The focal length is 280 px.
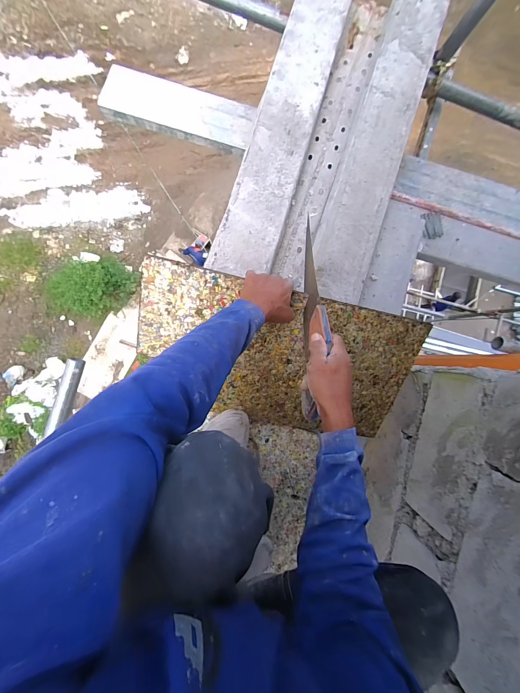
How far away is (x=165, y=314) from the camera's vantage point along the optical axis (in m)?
0.550

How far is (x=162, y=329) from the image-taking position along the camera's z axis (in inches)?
22.17

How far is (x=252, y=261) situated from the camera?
2.364ft

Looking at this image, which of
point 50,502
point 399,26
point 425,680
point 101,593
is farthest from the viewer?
point 399,26

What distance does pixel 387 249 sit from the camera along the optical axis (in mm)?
823

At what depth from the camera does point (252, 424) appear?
27.11 inches

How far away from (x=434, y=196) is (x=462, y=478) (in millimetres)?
846

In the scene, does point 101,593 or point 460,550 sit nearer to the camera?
point 101,593

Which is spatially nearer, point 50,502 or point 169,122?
point 50,502

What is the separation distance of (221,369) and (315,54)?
0.909m

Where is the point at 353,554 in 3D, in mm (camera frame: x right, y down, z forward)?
(111, 247, 333)

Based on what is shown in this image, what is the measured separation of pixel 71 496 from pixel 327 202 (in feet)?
2.752

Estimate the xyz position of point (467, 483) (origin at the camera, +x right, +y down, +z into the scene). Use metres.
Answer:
(0.485, 0.319, 0.655)

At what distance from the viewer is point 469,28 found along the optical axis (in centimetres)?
78.0

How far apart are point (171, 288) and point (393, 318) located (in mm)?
448

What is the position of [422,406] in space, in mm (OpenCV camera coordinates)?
(517, 189, 890)

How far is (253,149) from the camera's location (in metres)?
0.725

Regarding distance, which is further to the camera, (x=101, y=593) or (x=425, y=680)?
(x=425, y=680)

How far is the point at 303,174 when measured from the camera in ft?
2.586

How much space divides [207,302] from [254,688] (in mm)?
483

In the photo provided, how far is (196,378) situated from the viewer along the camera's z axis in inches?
12.50

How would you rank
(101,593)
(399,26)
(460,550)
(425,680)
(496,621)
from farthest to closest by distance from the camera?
(399,26), (460,550), (496,621), (425,680), (101,593)

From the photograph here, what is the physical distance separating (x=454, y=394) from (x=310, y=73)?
94.2cm
